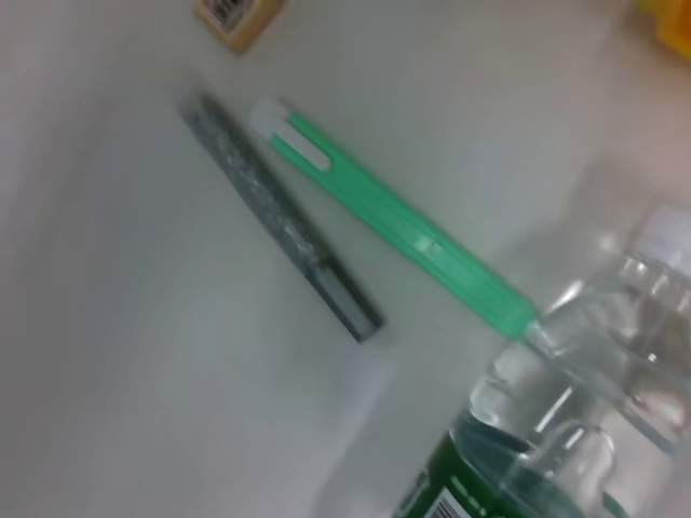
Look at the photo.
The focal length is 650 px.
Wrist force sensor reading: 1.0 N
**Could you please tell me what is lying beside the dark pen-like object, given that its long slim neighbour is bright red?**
The long slim object beside it is actually green with a pale end, not red.

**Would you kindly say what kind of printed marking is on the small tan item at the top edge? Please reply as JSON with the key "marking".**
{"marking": "barcode"}

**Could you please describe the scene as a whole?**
Several small items rest on a plain, pale surface, and the view is somewhat blurry. Two slim objects lie side by side near the middle, with a clear bottle at the lower right. Parts of a tan item and a yellow item show along the top.

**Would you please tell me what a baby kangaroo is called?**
A joey.

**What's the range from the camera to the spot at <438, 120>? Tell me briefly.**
23.1 cm, roughly.

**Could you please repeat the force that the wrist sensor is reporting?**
The wrist sensor is reporting a force of 1.0 N.

